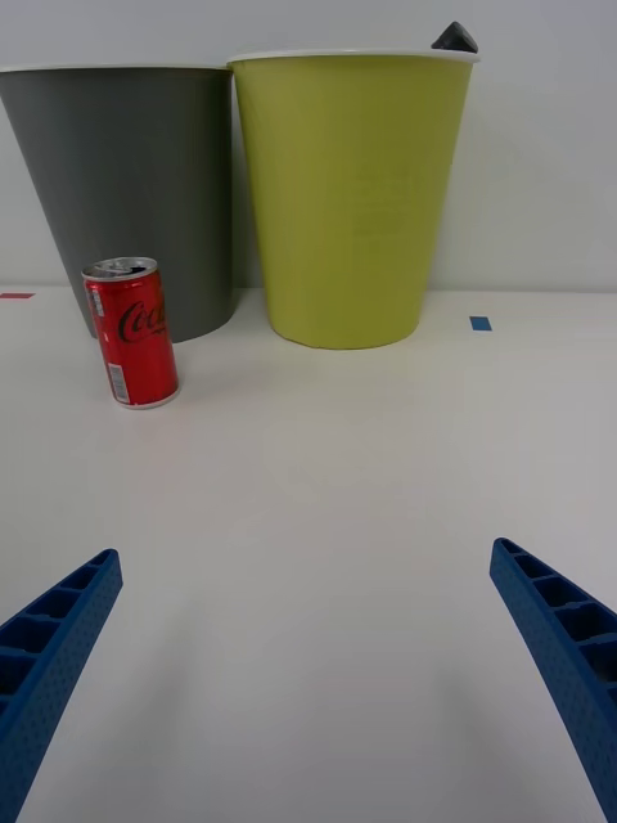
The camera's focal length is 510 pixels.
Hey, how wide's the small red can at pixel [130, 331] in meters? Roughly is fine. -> 0.05 m
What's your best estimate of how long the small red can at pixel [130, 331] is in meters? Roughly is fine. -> 0.11 m
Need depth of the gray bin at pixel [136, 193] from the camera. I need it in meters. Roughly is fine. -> 0.41 m
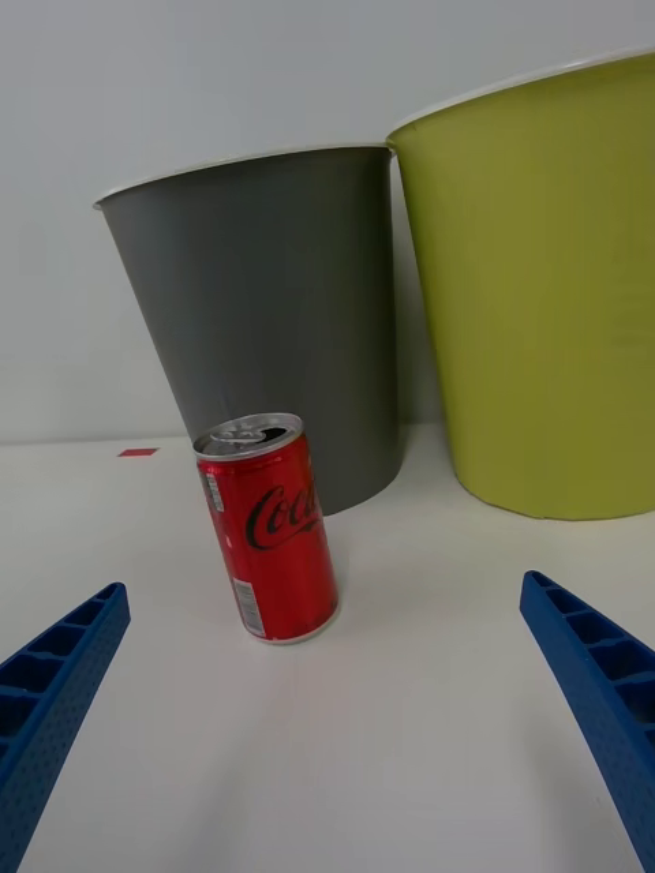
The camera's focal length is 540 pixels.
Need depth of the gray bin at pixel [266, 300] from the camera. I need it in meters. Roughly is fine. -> 0.31 m
